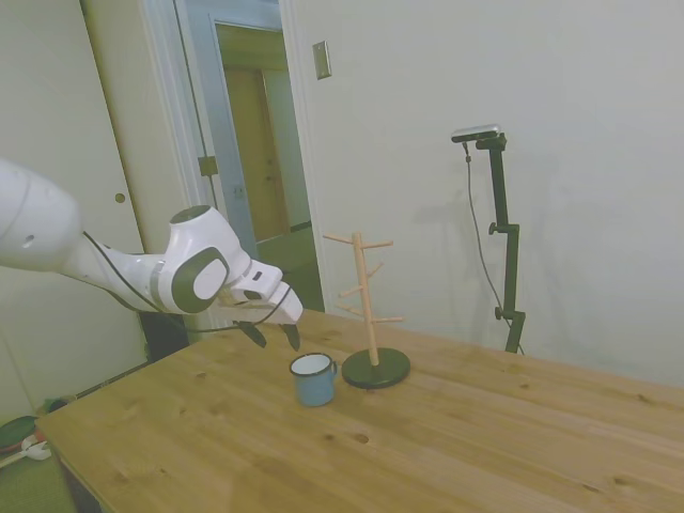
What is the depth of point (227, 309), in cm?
81.8
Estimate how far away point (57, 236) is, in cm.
46.3
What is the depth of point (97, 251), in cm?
61.8
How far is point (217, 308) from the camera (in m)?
0.828
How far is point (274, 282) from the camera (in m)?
0.726
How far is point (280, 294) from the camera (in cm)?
73.5
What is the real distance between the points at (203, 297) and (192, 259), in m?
0.061
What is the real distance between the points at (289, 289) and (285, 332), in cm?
11.0
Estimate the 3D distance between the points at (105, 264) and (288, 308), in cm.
29.4
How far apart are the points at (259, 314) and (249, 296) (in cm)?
7.4
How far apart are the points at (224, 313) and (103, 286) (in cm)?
24.3
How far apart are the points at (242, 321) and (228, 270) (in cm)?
19.7
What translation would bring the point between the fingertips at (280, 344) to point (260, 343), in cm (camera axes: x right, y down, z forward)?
-4.4, -0.1, 0.6
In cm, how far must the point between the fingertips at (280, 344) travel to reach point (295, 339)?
5.8
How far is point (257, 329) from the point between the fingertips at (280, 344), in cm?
5.8
